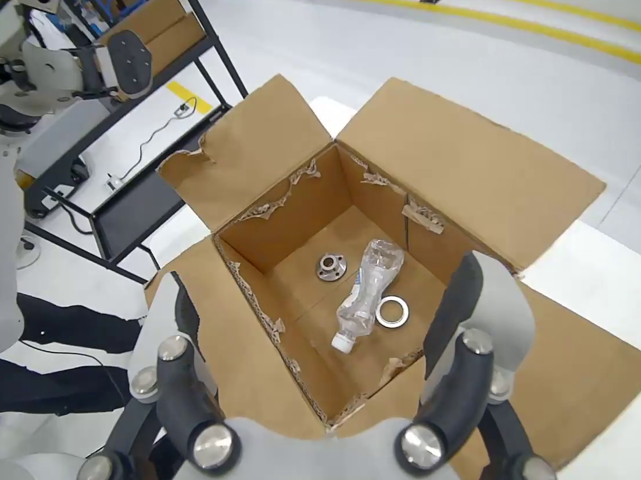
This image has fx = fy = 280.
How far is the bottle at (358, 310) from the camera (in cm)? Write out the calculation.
Physical size: about 17.9 cm
Endpoints: (340, 351), (390, 242)
Size in the image = sqrt((390 - 340)^2 + (351 - 242)^2) = 120 px
Distance = focal length * physical size / size in the image = 280 * 17.9 / 120 = 41.8 cm
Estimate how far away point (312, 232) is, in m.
0.535
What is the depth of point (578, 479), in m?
0.293
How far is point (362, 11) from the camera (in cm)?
221.7
